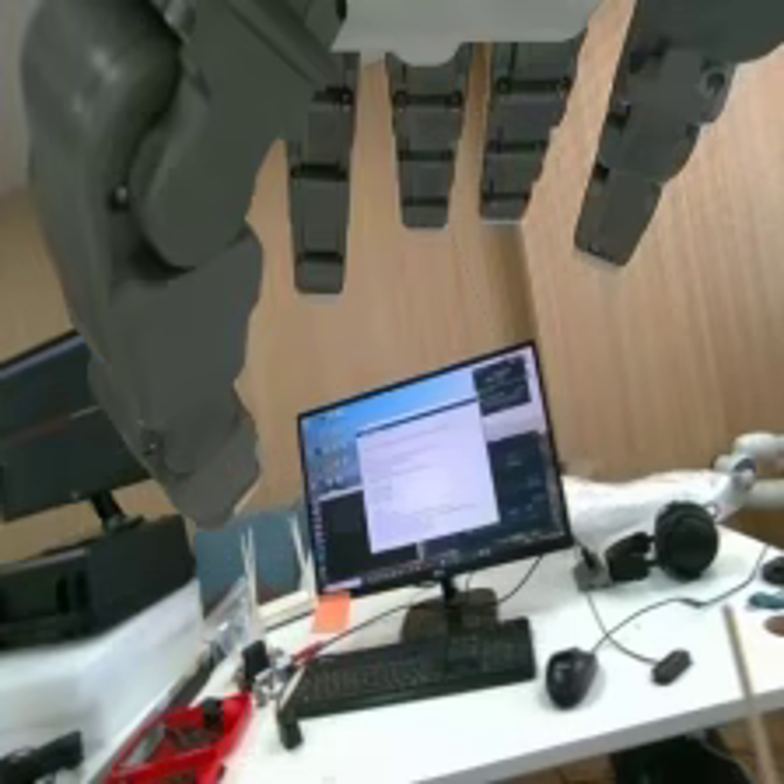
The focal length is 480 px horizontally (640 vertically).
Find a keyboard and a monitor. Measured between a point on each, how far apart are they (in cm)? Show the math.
Keyboard: at (502, 656), depth: about 77.5 cm
Monitor: at (442, 474), depth: about 101.0 cm
Gap in the image plane: about 20.7 cm
Depth gap = 101.0 - 77.5 = 23.5 cm
Straight-line distance = sqrt(gap in the image plane^2 + depth gap^2) = sqrt(20.7^2 + 23.5^2) = 31.3 cm
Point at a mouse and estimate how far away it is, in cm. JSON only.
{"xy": [568, 673], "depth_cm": 65.9}
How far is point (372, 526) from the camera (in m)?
1.03
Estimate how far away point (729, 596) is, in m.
0.79
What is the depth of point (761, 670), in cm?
62.8
